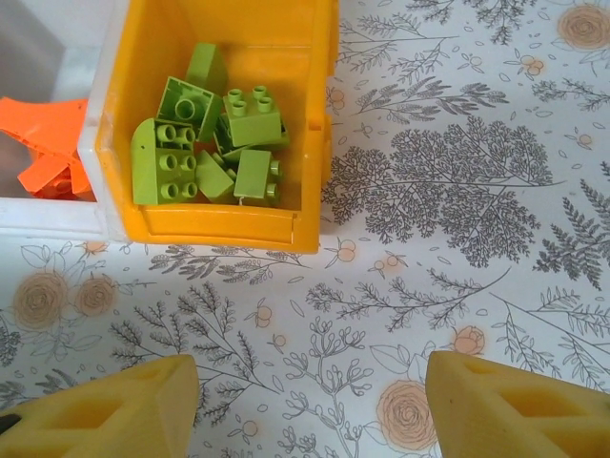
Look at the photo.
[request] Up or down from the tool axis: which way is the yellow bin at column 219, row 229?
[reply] down
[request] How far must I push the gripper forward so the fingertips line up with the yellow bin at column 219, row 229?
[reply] 5.2in
